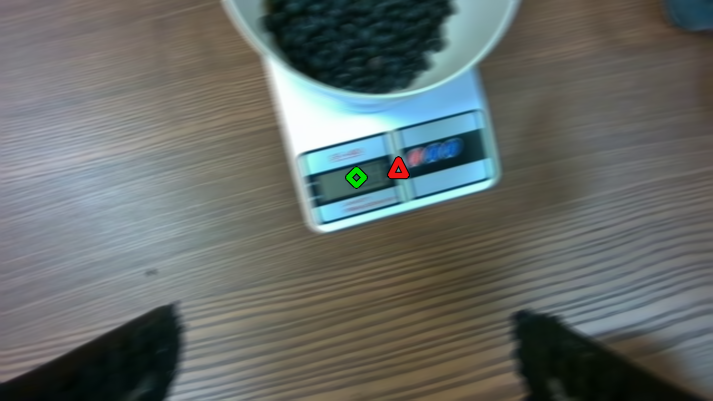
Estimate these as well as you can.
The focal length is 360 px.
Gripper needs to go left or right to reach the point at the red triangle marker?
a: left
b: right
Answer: b: right
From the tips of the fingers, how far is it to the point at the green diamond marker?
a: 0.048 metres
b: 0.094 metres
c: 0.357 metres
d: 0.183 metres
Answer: d: 0.183 metres
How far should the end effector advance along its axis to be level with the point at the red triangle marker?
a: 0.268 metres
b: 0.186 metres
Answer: b: 0.186 metres
